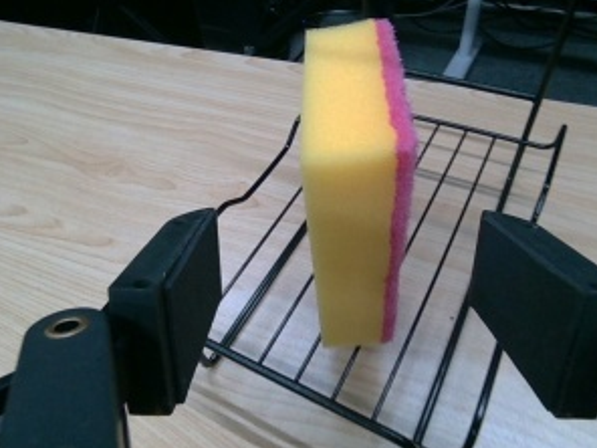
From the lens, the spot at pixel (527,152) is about thirty centimetres away.
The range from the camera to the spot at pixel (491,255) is nine centimetres.
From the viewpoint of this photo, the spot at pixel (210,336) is twenty-four centimetres away.
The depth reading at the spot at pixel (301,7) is one hundred sixty-three centimetres.
